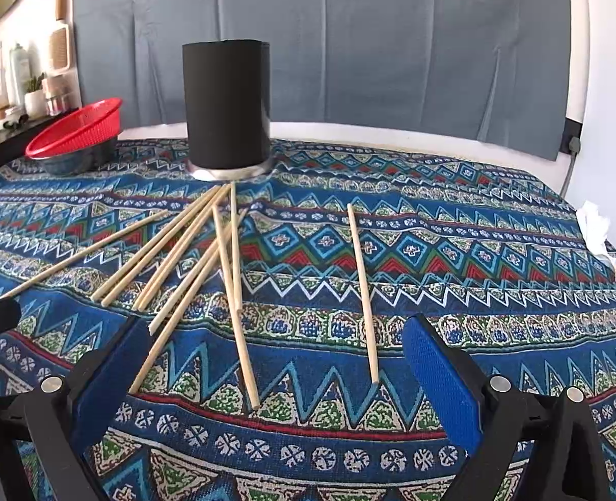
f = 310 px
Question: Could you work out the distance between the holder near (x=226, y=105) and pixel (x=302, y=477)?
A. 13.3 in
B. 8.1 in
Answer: A

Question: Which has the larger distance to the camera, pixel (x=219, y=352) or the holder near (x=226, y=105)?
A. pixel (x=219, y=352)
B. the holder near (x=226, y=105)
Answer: B

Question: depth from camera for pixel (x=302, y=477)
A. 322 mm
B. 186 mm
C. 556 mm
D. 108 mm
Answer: D

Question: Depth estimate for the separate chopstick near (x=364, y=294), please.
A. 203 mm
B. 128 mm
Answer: A

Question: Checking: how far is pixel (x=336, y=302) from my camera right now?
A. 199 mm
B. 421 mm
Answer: A

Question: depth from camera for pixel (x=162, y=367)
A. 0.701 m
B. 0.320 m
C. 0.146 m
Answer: C

